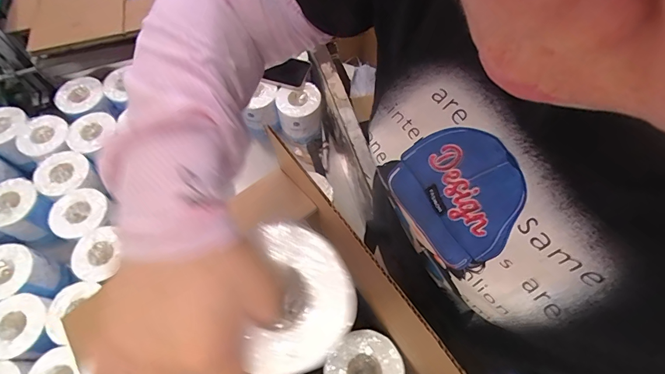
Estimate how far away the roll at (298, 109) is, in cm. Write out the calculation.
Endpoints: (306, 82), (306, 143)
Actual size: about 14.1 cm
Size in pixels = 143 - 82 = 61 px
Focal length: about 370 px
Distance from the camera = focal length * actual size / size in pixels = 370 * 14.1 / 61 = 85.5 cm
